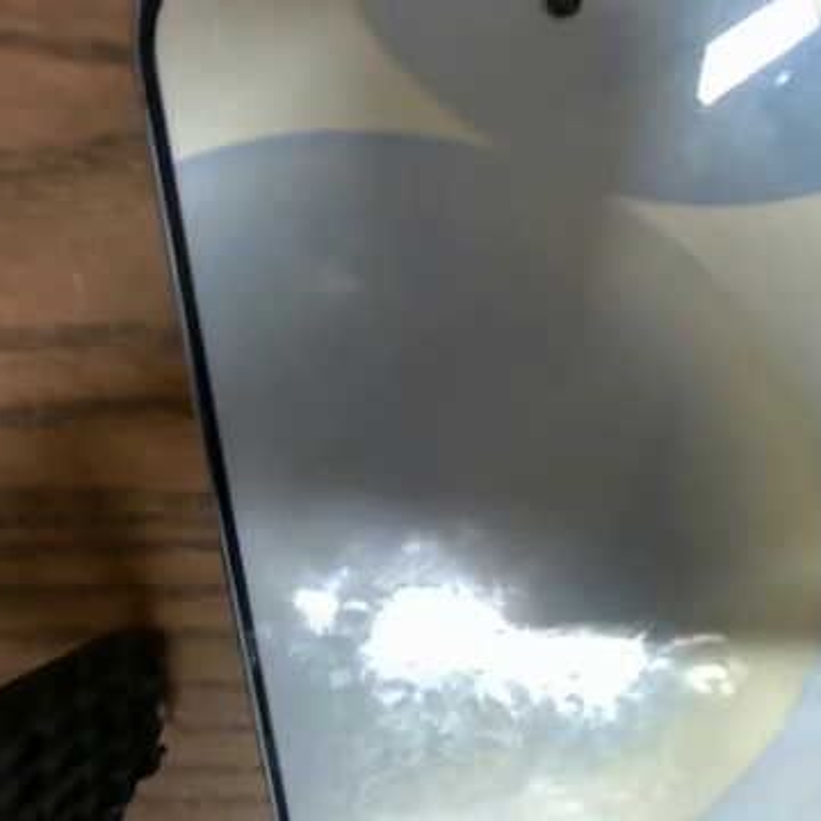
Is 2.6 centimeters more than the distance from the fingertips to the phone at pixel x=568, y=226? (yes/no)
no
